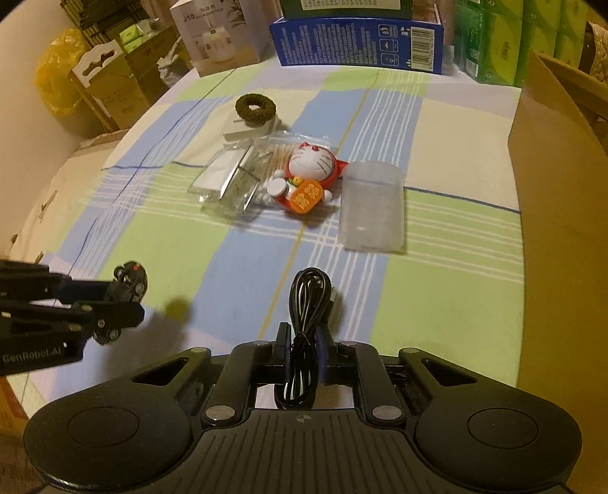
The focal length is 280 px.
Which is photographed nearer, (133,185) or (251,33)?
(133,185)

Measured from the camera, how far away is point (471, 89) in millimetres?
307

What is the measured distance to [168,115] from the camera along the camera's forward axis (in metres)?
0.414

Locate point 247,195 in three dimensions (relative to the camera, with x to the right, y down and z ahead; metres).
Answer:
(-0.049, -0.061, 0.245)

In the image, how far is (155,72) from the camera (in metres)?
0.872

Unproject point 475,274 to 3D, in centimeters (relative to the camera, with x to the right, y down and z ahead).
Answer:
(13.4, 0.9, 19.2)

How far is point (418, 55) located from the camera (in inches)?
12.54

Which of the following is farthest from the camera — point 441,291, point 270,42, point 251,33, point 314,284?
point 270,42

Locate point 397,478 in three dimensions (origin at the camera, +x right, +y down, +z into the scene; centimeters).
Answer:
(1.7, 3.8, 3.7)

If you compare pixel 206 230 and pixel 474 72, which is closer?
pixel 206 230

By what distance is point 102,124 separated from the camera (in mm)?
1043

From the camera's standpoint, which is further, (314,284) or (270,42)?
(270,42)

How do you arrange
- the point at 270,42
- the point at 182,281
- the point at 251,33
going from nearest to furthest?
the point at 182,281
the point at 251,33
the point at 270,42

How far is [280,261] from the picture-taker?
23.1cm

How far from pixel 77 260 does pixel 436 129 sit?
18.73 inches

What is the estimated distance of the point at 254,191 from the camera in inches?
9.75

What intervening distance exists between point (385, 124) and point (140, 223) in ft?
1.003

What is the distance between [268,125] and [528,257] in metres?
0.291

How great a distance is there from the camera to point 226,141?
0.306 m

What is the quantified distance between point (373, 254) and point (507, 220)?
13.4 centimetres

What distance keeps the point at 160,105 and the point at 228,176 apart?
385mm

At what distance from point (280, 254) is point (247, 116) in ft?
0.536

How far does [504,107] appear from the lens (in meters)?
0.280
